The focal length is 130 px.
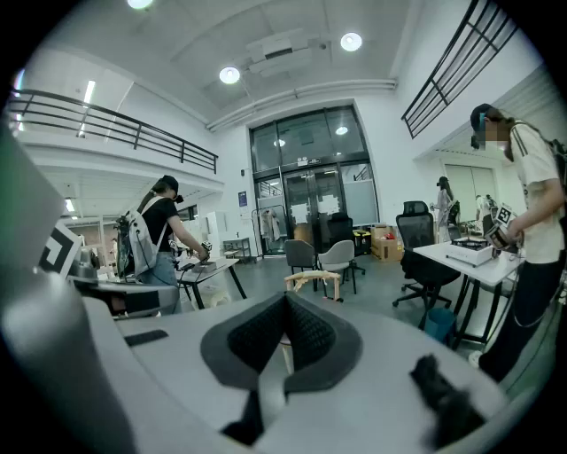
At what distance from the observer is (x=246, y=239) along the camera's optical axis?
3.868 metres

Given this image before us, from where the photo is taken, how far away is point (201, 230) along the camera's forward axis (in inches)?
148.45

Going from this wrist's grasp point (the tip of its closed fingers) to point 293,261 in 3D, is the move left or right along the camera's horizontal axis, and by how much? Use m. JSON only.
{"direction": "right", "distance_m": 0.086}

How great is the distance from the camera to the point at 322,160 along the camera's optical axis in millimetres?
3441

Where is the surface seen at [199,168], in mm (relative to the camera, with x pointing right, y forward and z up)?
(-2622, 3390, 1788)

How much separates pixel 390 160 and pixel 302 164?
234.3cm

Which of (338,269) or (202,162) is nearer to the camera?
(338,269)

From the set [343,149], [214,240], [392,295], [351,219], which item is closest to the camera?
[392,295]

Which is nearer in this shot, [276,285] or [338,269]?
[338,269]

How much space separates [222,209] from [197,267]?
3454 millimetres

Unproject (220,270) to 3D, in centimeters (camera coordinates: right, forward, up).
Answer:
(-61.2, 111.1, -38.5)

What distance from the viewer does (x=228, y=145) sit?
3.903 m

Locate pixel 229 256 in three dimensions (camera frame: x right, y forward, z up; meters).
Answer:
(-1.728, 3.776, -0.847)

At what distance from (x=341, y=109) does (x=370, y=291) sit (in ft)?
16.206

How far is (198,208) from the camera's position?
4.423m

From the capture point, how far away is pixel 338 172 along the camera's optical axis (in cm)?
339.9

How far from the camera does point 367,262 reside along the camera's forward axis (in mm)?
2533

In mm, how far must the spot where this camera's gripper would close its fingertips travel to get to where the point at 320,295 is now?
1861

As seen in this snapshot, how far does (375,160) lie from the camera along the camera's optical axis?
285.4 centimetres

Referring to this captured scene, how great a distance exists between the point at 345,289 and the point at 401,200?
269.9cm

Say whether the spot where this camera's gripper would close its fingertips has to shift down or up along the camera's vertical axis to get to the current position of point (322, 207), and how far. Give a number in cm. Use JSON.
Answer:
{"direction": "up", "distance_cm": 60.5}

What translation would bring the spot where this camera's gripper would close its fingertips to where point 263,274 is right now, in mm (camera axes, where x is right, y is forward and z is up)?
(-522, 2693, -946)

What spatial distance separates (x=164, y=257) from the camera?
26.98 inches

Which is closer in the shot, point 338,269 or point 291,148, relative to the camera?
point 338,269

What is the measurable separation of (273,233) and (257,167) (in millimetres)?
2301

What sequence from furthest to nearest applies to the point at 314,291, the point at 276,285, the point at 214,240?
the point at 214,240, the point at 276,285, the point at 314,291

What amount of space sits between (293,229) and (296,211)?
20.15 inches
